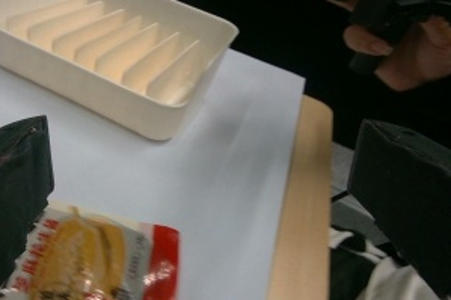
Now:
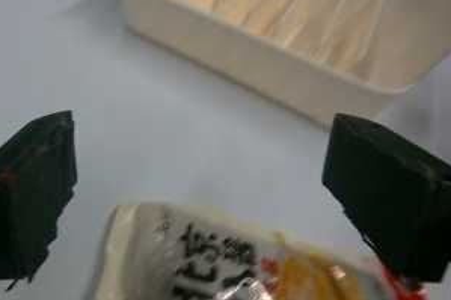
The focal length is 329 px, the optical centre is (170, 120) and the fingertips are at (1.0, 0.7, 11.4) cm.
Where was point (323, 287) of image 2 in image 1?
[91, 236]
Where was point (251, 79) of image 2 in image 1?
[88, 101]
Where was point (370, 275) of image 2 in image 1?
[138, 232]
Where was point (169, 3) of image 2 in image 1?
[21, 44]
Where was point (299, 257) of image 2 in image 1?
[81, 220]
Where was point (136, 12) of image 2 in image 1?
out of view
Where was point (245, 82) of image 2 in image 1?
[85, 104]
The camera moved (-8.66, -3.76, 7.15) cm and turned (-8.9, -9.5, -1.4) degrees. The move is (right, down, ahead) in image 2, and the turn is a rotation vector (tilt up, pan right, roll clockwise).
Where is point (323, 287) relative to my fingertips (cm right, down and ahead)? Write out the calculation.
Match in image 1: (91, 236)
Lens distortion: small
Corrected for the turn = (91, 236) rotated by (8.9, 9.5, 1.4) degrees = (147, 178)
Parallax in x = 147 - 323 = -176 px
Pixels from centre = 147 - 170 = -23 px
Depth = (focal length · move right - pixels from centre · move ahead) / parallax = (329 · (-8.66) - (-23) · 7.15) / (-176) = (-2849.14 - (-164.45)) / (-176) = -2684.69 / (-176) = 15.3 cm
Right of the camera = (x - centre x) · depth / focal length = (323 - 170) · 15.3 / 329 = 7.1 cm
Down from the camera = (y - centre y) · depth / focal length = (287 - 120) · 15.3 / 329 = 7.8 cm
Offset = (right, down, depth) - fingertips = (7.1, 7.8, 15.3) - (1.0, 0.7, 11.4) = (6.1, 7.1, 3.9) cm
Between the fingers? no
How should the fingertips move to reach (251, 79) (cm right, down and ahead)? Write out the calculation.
Match in image 1: (88, 101)
Lens distortion: small
Corrected for the turn = (88, 101) rotated by (8.9, 9.5, 1.4) degrees = (144, 49)
Parallax in x = 144 - 251 = -107 px
Pixels from centre = 144 - 170 = -26 px
Depth = (focal length · move right - pixels from centre · move ahead) / parallax = (329 · (-8.66) - (-26) · 7.15) / (-107) = (-2849.14 - (-185.9)) / (-107) = -2663.24 / (-107) = 24.9 cm
Right of the camera = (x - centre x) · depth / focal length = (251 - 170) · 24.9 / 329 = 6.1 cm
Down from the camera = (y - centre y) · depth / focal length = (79 - 120) · 24.9 / 329 = -3.1 cm
Offset = (right, down, depth) - fingertips = (6.1, -3.1, 24.9) - (1.0, 0.7, 11.4) = (5.1, -3.8, 13.5) cm
Between the fingers? no
